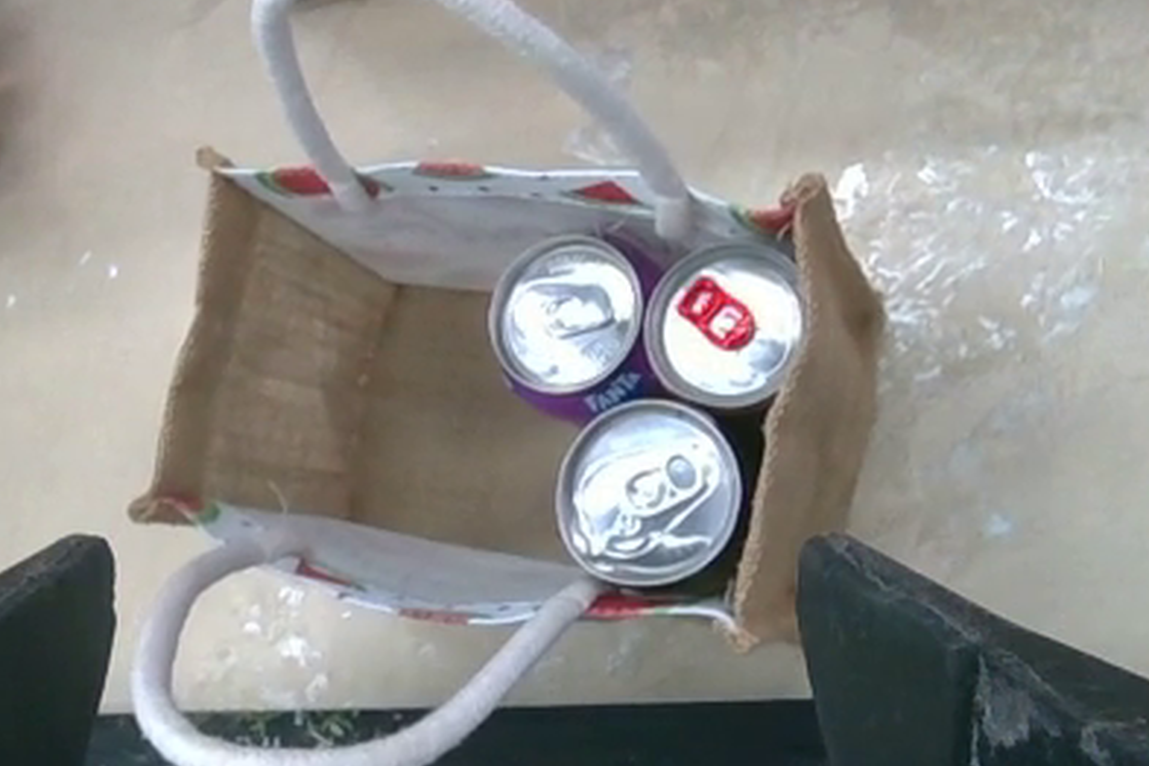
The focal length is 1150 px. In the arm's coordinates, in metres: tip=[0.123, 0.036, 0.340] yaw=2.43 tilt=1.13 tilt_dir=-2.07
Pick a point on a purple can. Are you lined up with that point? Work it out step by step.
Purple can: pixel (571, 302)
Going straight down, the gripper lands at: (730, 608)
Gap right in the picture ~ -0.054 m
Gap up in the picture ~ 0.103 m
Picture right, in the arm's axes = (cos(yaw), sin(yaw)) = (cos(2.43), sin(2.43)) = (-0.757, 0.653)
Picture up, in the arm's axes = (-sin(yaw), cos(yaw)) = (-0.653, -0.757)
Move = gap right * picture right + gap up * picture up = -0.054 * (-0.757, 0.653) + 0.103 * (-0.653, -0.757) = (-0.026, -0.113) m
Target = tip + move = (0.123, 0.036) + (-0.026, -0.113) = (0.097, -0.077) m
Distance to move = sqrt((-0.026)**2 + (-0.113)**2) = 0.116 m
Lined up (within 0.02 m)? 0.116 >= 0.02, so no
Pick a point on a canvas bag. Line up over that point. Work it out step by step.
Canvas bag: pixel (349, 442)
Going straight down, the gripper lands at: (730, 608)
Gap right in the picture ~ -0.188 m
Gap up in the picture ~ 0.081 m
Picture right, in the arm's axes = (cos(yaw), sin(yaw)) = (cos(2.43), sin(2.43)) = (-0.757, 0.653)
Picture up, in the arm's axes = (-sin(yaw), cos(yaw)) = (-0.653, -0.757)
Move = gap right * picture right + gap up * picture up = -0.188 * (-0.757, 0.653) + 0.081 * (-0.653, -0.757) = (0.089, -0.184) m
Target = tip + move = (0.123, 0.036) + (0.089, -0.184) = (0.212, -0.148) m
Distance to move = sqrt(0.089**2 + (-0.184)**2) = 0.204 m
Already lined up (within 0.02 m)? 0.204 >= 0.02, so no
